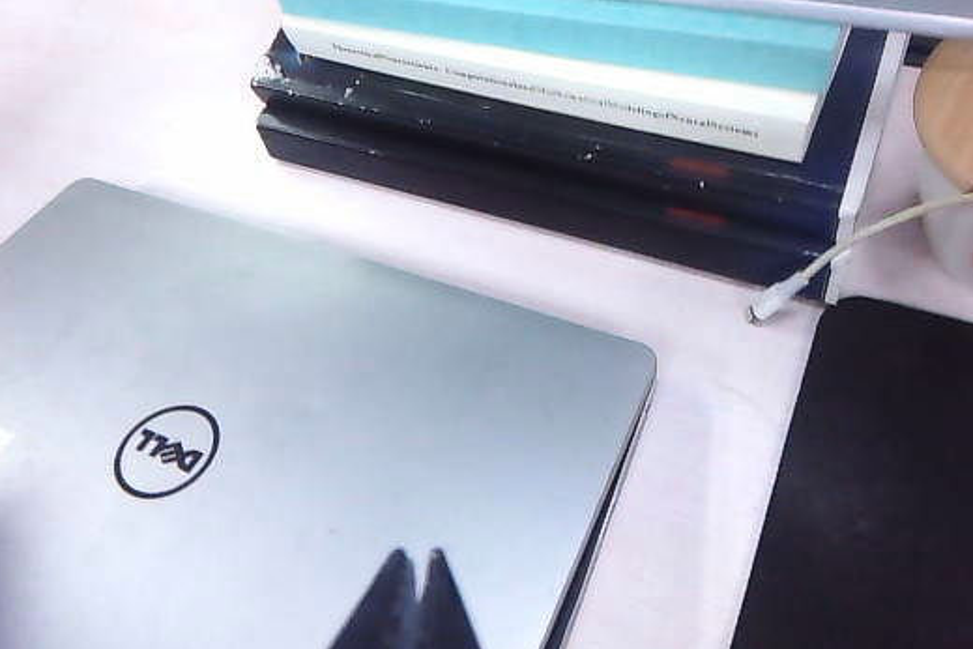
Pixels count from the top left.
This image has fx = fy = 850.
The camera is 13.5 inches above the table.
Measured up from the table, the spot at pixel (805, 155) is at 1.8 inches.
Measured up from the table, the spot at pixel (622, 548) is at 0.0 inches.
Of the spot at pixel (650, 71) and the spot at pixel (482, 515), the spot at pixel (482, 515) is lower.
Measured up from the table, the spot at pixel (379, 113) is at 1.7 inches.
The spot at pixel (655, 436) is 0.0 inches above the table.
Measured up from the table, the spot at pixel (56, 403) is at 0.7 inches.
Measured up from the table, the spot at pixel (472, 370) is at 0.6 inches.
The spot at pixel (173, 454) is 0.7 inches above the table.
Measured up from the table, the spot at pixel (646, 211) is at 1.0 inches.
